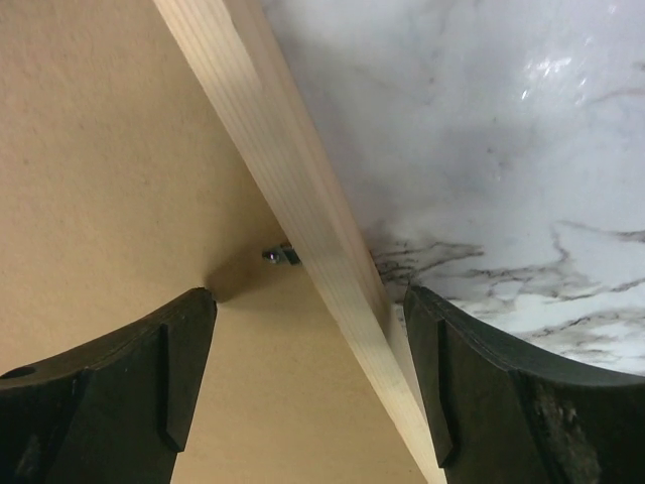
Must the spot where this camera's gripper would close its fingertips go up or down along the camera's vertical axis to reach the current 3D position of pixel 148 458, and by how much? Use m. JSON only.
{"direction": "down", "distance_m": 0.031}

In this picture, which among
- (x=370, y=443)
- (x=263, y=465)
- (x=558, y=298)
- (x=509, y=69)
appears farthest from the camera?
(x=263, y=465)

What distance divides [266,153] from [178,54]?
0.04 metres

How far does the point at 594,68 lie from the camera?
0.309ft

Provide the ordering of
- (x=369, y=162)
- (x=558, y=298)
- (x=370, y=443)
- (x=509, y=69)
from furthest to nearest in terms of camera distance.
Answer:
1. (x=370, y=443)
2. (x=558, y=298)
3. (x=369, y=162)
4. (x=509, y=69)

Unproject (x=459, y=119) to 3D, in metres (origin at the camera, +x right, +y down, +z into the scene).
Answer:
(0.036, -0.034, 0.107)

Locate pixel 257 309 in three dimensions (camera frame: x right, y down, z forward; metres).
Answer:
(-0.028, 0.027, 0.162)

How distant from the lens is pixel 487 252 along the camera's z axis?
0.437 feet

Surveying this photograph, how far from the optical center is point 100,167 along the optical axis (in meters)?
0.13

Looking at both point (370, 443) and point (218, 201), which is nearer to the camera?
point (218, 201)

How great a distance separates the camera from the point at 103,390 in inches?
2.96

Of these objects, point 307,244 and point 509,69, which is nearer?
point 509,69

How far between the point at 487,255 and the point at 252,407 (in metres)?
0.15

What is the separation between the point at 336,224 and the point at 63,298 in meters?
0.14

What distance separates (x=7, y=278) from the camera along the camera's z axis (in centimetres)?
17.5

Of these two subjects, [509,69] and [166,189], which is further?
[166,189]

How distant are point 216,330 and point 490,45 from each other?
147 mm

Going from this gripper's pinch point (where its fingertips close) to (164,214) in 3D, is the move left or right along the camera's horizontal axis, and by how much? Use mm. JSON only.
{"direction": "left", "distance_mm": 51}

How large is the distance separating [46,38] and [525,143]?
5.34 inches

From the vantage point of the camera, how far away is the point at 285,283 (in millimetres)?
151

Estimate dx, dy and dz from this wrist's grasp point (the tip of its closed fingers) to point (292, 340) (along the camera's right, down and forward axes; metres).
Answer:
(-0.008, 0.022, 0.022)

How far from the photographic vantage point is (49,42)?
4.28 inches

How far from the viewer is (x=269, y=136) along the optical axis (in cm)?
10.4

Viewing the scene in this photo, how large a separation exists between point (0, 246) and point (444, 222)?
17.8cm

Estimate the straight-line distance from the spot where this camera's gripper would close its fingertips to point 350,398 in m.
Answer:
0.07

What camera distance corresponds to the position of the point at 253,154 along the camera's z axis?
0.11 m

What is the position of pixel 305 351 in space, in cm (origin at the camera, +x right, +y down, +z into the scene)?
(-0.9, 4.7, 17.5)
